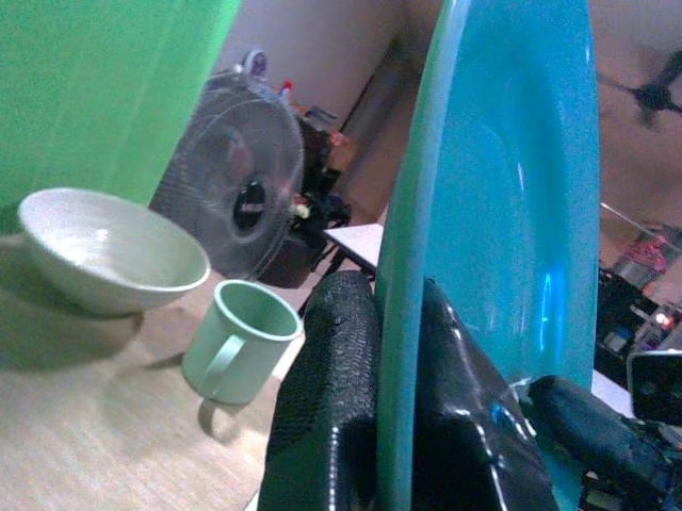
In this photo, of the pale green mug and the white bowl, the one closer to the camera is the pale green mug.
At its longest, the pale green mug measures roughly 4.4 inches.
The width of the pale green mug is 2.9 inches.
